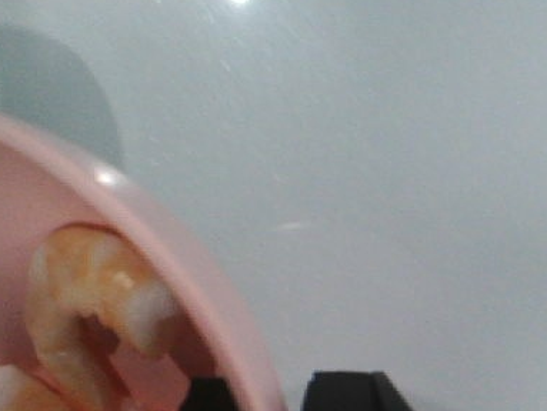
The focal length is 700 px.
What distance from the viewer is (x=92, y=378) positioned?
0.452ft

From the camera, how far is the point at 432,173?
0.683 ft

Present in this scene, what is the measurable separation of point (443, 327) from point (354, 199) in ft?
0.151

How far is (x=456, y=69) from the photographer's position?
0.209m

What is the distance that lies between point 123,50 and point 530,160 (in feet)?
0.453

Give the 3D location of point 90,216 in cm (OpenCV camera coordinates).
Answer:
(-3.4, 0.2, 13.0)

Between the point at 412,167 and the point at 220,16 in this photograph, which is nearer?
the point at 412,167

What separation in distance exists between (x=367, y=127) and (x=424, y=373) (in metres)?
0.075

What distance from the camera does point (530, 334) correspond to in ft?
0.642

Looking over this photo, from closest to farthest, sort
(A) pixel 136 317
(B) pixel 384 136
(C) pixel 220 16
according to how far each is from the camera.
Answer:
(A) pixel 136 317 < (B) pixel 384 136 < (C) pixel 220 16

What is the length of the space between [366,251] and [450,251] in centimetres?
2.5

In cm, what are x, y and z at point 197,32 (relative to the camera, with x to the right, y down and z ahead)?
(-2.5, -5.7, 23.7)

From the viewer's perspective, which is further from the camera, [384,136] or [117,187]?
[384,136]

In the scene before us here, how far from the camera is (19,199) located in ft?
0.426

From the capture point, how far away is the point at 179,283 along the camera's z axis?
11.6cm

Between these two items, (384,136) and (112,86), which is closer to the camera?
(384,136)

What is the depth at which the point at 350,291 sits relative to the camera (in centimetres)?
21.2

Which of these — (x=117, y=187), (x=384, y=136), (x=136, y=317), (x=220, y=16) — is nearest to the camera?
(x=136, y=317)

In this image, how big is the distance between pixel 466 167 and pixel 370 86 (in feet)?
0.125

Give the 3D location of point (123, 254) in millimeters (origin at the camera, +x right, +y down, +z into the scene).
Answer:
(-27, 9, 128)

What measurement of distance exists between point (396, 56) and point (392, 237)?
55 millimetres

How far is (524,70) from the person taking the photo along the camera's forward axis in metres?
0.203

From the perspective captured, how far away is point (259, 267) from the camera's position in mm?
221
